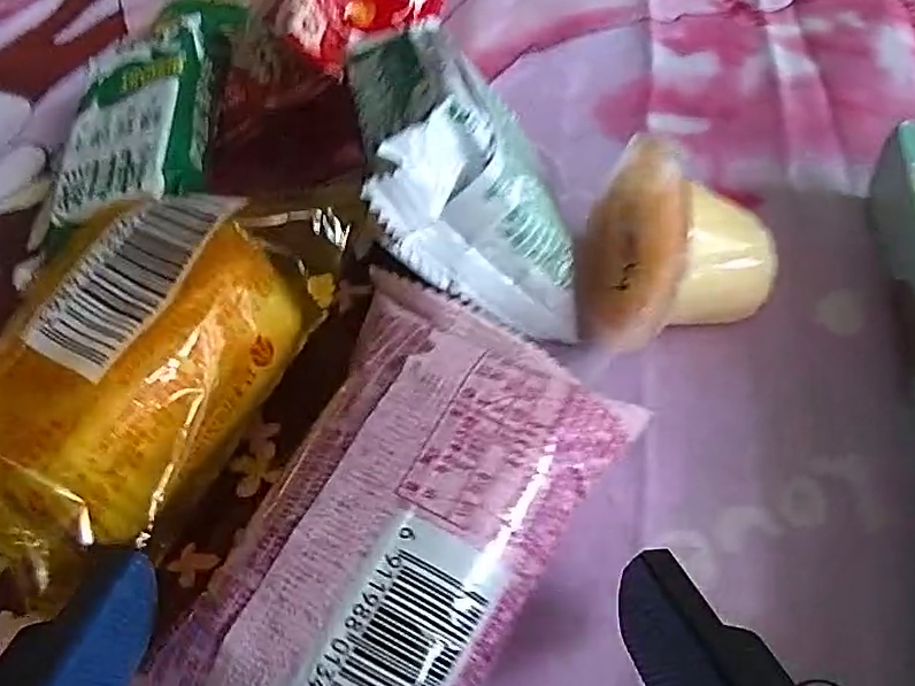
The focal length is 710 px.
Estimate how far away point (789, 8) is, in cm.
22.9
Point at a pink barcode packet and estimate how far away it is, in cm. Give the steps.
Position in the image: (405, 516)
Edge pixels: (253, 527), (499, 650)
Size in the image = sqrt((499 - 253)**2 + (650 - 527)**2) = 275 px
Physical size ~ 4.4 cm
Distance from the camera = focal length * physical size / size in the image = 710 * 4.4 / 275 = 11.4 cm
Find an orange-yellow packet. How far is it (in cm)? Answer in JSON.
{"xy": [140, 378], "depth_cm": 12.4}
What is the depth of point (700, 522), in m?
0.129
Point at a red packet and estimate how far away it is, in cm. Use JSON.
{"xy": [359, 10], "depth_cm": 18.1}
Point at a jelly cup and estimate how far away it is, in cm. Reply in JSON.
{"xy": [681, 252], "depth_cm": 12.9}
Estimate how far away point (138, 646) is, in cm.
10.3
